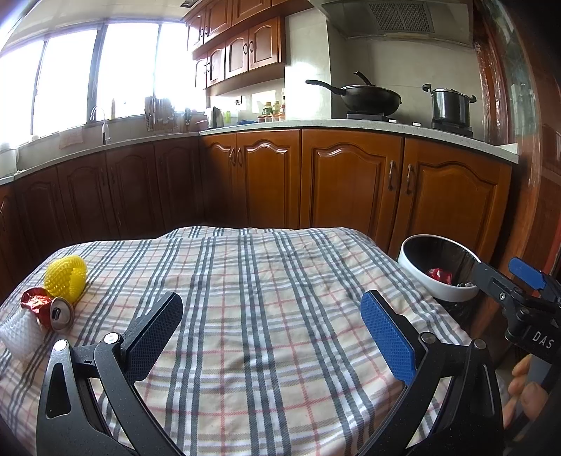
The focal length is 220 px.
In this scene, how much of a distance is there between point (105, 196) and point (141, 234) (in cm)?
37.7

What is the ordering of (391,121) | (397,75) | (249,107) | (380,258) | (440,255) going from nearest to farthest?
(380,258) → (440,255) → (391,121) → (397,75) → (249,107)

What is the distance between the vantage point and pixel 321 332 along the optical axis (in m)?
0.232

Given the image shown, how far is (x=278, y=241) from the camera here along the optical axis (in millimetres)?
443

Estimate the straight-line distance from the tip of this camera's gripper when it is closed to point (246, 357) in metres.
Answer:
0.124

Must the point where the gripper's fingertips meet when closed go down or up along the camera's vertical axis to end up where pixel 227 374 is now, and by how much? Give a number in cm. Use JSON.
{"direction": "down", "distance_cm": 10.9}

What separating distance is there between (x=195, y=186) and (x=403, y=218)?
1.370 m

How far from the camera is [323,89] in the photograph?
39.78 inches

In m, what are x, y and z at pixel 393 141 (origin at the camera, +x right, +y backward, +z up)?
(0.440, -0.635, 0.317)

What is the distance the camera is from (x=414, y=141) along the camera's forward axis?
580mm

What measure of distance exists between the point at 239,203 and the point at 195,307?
1.097m

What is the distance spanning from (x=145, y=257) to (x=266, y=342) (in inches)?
12.03

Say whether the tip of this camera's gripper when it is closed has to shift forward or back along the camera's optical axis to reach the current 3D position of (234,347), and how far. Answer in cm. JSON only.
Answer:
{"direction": "forward", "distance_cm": 8.2}

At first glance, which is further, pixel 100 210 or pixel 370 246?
pixel 100 210

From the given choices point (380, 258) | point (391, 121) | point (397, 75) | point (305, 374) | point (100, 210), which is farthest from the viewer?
point (100, 210)

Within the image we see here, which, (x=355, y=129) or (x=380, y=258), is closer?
(x=380, y=258)

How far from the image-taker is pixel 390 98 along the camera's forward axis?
74.9 cm

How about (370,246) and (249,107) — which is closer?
(370,246)

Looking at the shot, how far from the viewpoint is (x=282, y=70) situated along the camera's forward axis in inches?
48.53

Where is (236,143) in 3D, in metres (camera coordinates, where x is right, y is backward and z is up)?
(-0.199, -1.187, 0.512)

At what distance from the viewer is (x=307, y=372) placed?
18.1 centimetres

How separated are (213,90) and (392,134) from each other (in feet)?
6.106

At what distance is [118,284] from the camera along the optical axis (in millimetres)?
298

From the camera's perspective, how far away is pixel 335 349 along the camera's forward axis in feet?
0.678

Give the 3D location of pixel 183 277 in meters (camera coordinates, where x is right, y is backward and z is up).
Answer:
(-0.139, -0.325, -0.075)

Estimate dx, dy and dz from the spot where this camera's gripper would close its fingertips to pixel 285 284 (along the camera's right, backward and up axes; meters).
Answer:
(0.023, -0.188, -0.045)

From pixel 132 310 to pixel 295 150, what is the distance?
2.948ft
